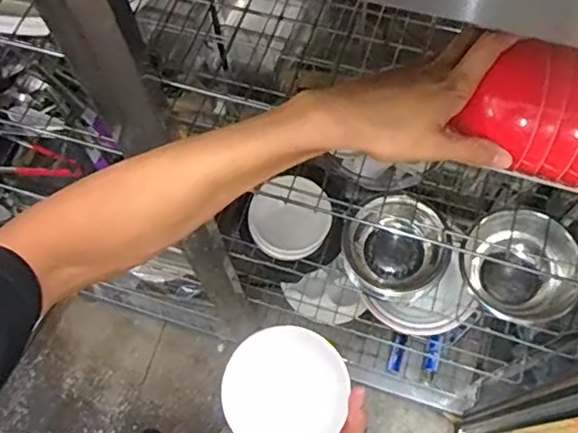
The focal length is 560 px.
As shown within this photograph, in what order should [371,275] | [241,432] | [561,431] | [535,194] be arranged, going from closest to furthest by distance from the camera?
[241,432] < [371,275] < [535,194] < [561,431]

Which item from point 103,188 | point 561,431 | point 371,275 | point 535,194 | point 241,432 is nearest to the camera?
point 103,188

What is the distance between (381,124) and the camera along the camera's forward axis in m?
0.40

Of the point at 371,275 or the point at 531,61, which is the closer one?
the point at 531,61

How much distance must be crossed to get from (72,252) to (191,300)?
1.08 meters

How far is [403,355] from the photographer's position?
1.32m

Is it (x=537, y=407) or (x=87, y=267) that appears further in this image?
(x=537, y=407)

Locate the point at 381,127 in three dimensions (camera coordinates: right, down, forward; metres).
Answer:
(0.066, -0.064, 0.402)

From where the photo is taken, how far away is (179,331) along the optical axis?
1624 millimetres

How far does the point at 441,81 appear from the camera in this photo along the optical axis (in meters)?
0.42

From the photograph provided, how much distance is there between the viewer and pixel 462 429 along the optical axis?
1.30m

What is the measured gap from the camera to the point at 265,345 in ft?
1.60

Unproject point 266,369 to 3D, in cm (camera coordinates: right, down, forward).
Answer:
(-1.9, 13.2, 48.4)

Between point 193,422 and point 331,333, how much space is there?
460 millimetres

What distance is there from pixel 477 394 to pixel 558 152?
1024 mm

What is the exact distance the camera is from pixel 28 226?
1.267 ft

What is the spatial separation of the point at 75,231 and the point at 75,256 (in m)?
0.02

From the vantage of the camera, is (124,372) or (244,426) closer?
(244,426)

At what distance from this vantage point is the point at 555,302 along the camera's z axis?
77.9 cm

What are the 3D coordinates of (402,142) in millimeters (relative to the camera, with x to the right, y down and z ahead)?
(82, -54, 404)

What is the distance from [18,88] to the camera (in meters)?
1.00

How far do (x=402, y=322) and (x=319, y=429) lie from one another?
64.0 centimetres

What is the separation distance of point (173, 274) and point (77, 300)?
419 millimetres
